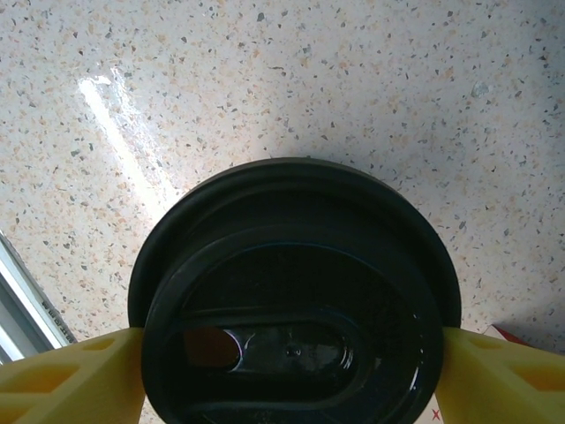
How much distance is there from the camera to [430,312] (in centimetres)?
7.6

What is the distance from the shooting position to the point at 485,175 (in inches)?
7.39

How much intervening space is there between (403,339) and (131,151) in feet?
0.556

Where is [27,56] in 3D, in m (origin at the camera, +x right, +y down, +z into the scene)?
(-0.132, -0.082, 0.177)

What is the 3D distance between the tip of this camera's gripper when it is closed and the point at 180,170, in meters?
0.130

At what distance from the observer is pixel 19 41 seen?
0.175m

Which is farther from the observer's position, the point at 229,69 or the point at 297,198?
the point at 229,69

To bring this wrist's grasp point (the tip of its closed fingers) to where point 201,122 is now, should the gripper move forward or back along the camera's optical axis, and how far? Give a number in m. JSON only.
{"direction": "forward", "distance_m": 0.091}

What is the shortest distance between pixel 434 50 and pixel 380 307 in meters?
0.148

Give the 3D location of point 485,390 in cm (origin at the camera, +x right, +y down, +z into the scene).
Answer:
(3.9, 3.4, 6.6)

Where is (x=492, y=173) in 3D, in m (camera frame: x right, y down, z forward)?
(0.114, -0.023, 0.187)

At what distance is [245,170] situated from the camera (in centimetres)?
8.1

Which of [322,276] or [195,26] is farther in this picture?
[195,26]

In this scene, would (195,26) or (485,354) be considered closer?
(485,354)

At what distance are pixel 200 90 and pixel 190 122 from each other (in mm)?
17

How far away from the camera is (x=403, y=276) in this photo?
7.3cm

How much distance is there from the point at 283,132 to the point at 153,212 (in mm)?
88

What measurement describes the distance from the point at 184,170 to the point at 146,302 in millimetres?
115

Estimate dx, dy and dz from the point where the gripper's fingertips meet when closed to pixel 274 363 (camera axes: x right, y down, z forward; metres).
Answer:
(-0.004, 0.002, -0.009)

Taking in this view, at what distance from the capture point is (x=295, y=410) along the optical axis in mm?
85

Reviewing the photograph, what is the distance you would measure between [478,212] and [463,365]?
0.143 metres

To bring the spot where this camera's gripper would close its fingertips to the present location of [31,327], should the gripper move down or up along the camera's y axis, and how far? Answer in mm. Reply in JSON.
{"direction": "down", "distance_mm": 39}

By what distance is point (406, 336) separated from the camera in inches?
3.12

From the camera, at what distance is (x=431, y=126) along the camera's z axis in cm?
18.1

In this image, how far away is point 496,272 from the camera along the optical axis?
0.671 ft
